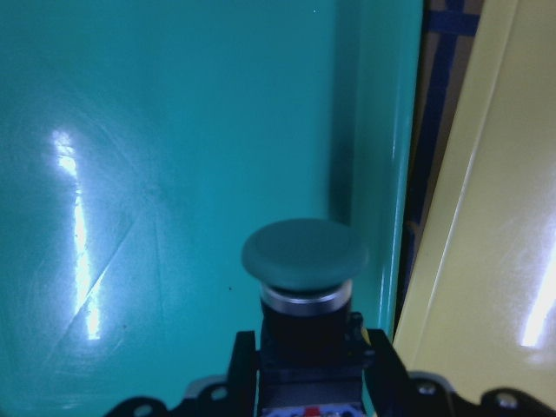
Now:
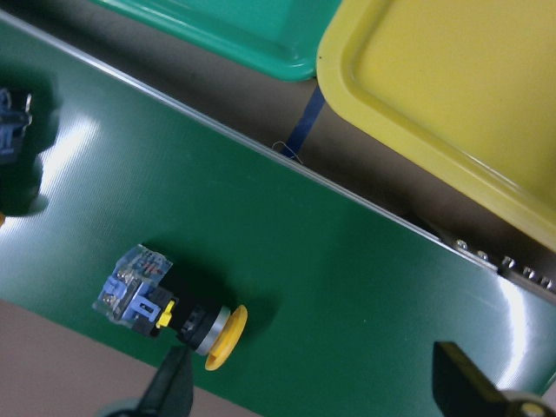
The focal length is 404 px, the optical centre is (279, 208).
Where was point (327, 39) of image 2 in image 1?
out of view
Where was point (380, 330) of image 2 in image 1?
out of view
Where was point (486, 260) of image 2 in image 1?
out of view
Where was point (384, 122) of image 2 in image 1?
out of view
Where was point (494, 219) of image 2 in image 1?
out of view
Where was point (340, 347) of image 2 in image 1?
out of view
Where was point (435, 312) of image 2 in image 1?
out of view
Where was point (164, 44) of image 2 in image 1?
out of view
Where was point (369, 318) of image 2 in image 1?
out of view
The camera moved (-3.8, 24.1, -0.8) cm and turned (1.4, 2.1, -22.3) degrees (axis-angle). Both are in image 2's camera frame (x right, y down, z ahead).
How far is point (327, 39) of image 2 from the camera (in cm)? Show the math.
In image 1: out of view, so can't triangulate
Estimated depth ≈ 23.6 cm
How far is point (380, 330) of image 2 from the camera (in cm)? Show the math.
In image 1: out of view, so can't triangulate
Estimated depth ≈ 24.0 cm
